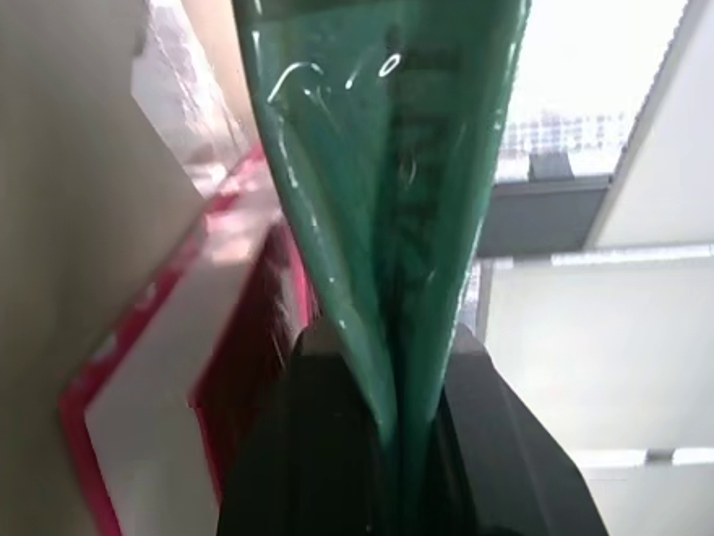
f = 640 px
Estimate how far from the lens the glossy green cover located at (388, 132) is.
about 6.9 centimeters
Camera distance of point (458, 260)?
about 6.4 centimeters
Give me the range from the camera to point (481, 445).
about 6.4 centimeters
